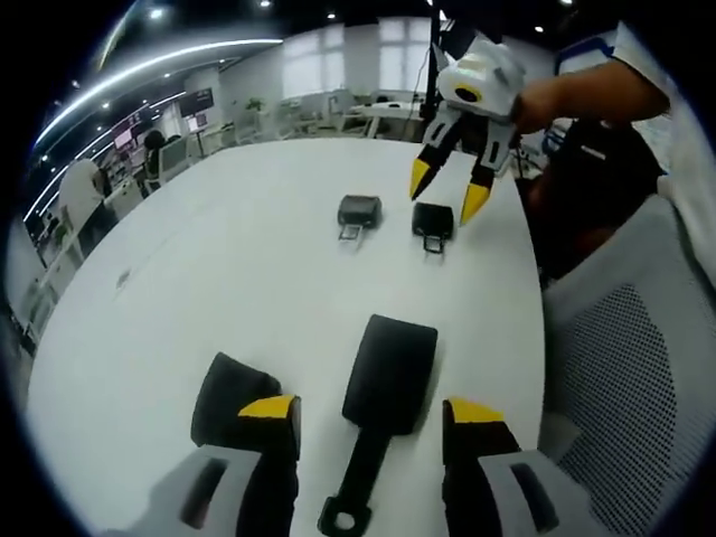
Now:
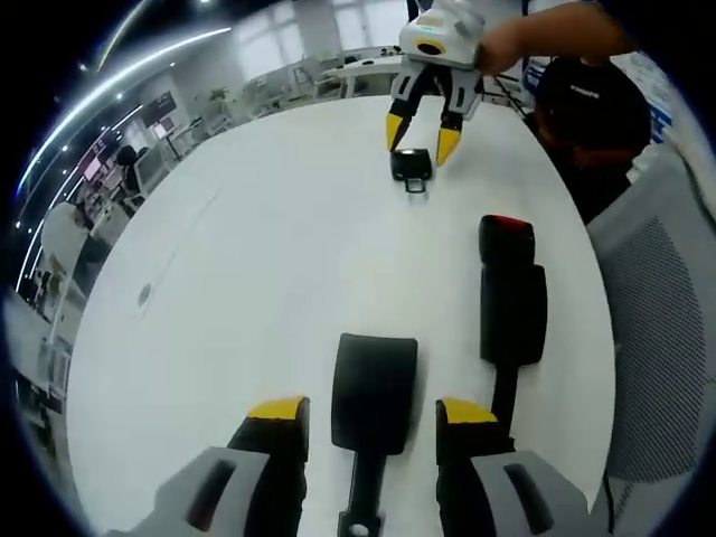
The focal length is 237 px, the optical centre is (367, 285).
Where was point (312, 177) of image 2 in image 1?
[273, 211]
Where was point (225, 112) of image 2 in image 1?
[256, 124]
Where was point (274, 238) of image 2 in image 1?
[220, 260]
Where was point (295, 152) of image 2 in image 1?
[274, 184]
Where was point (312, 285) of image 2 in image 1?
[227, 307]
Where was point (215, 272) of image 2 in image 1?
[172, 276]
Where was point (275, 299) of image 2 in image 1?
[200, 311]
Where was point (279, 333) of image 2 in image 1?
[192, 339]
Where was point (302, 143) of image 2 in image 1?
[284, 177]
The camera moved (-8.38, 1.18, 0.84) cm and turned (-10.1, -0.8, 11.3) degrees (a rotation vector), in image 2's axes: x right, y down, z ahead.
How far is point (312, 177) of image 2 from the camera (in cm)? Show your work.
In image 1: (273, 211)
Lens distortion: too large to triangulate
Estimated depth ≈ 28.9 cm
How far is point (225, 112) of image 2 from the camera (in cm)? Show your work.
In image 1: (256, 124)
Lens distortion: too large to triangulate
Estimated depth ≈ 224.4 cm
